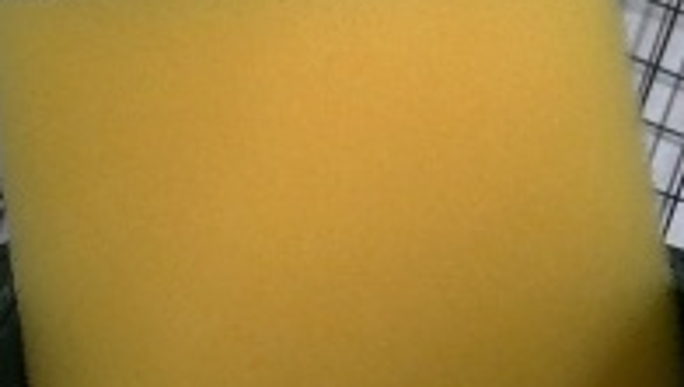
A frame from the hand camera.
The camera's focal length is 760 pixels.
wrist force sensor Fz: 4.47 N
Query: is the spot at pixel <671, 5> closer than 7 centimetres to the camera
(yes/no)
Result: No.
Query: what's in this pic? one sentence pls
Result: A blurry close-up of a yellow, sponge-like block fills most of the frame, with a bit of black-lined white grid showing at the right edge.
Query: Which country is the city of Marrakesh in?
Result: Morocco
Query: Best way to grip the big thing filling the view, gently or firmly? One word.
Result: Gently
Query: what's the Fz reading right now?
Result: 4.47 N
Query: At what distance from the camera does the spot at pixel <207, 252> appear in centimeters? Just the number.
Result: 7.4
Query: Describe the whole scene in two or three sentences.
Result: A yellow, foam-looking block takes up nearly the whole view and is out of focus. Behind it on the right is a white surface with black grid lines, and there are dark areas near the lower corners.
